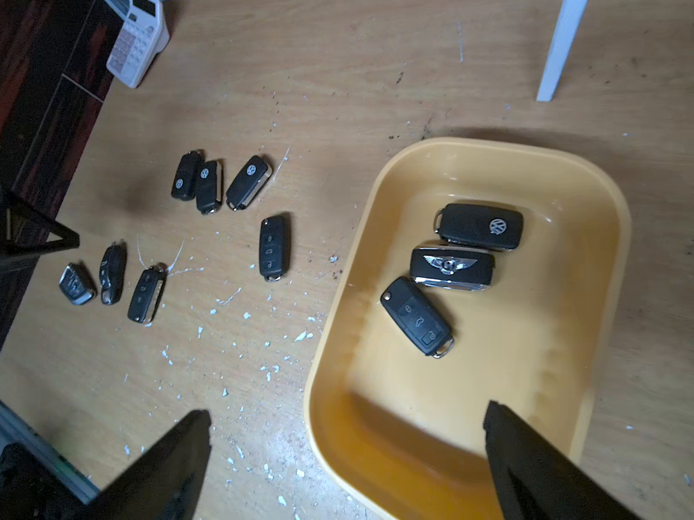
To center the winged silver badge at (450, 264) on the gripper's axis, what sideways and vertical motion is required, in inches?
Shift 3.5 inches right and 1.0 inches down.
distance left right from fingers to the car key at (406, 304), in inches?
Best guess: 2.2 inches right.
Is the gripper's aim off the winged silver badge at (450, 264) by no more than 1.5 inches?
No
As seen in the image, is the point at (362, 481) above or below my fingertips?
In the image, the point at (362, 481) is below the fingertips.
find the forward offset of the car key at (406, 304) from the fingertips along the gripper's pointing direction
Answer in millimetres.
That'd be 146 millimetres.
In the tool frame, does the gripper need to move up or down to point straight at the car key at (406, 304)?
It's down.
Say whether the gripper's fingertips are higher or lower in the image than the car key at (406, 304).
The gripper's fingertips are lower in the image.
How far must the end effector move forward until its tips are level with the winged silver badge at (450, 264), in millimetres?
Something like 155 millimetres.
